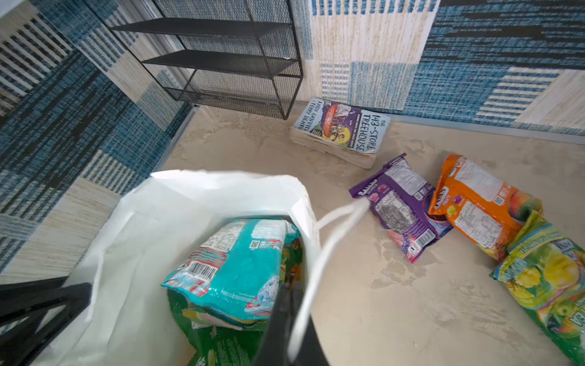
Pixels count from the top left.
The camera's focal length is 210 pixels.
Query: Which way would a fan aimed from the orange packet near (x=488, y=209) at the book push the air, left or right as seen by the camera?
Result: left
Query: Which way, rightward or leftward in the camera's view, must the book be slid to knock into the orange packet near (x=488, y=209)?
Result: rightward
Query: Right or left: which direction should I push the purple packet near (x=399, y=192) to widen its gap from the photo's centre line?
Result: right
